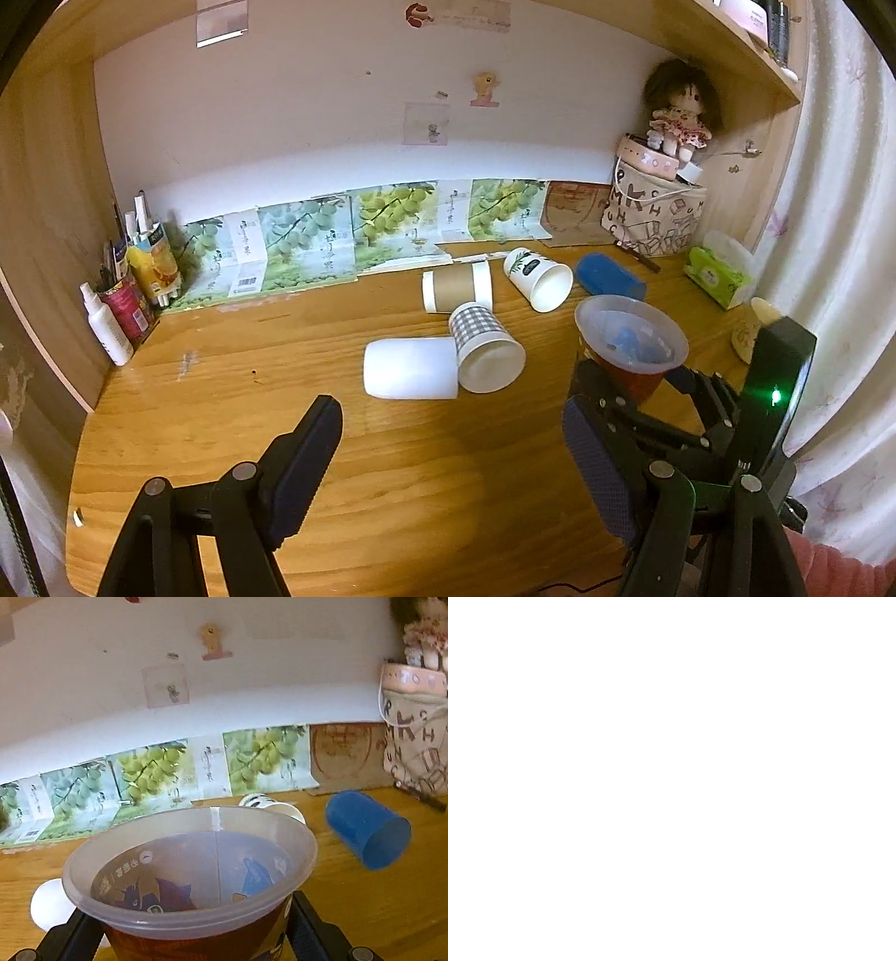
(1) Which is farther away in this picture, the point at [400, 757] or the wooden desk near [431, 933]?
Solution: The point at [400, 757].
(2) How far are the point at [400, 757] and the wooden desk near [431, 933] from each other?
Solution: 34.7 cm.
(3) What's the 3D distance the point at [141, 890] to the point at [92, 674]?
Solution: 45.6 cm.
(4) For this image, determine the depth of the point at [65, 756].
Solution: 50.1 cm.
